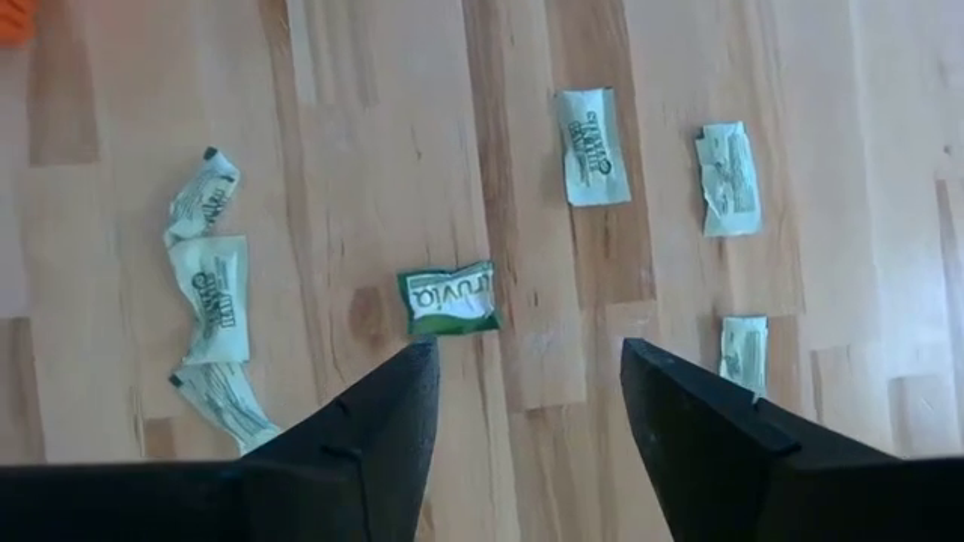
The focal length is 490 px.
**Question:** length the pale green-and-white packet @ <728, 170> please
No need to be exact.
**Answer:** I make the pale green-and-white packet @ <728, 170> about 61 mm.

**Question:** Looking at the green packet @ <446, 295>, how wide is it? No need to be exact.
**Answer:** Best guess: 43 mm.

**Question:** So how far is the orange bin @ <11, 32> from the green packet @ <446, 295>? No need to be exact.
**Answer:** That's roughly 235 mm.

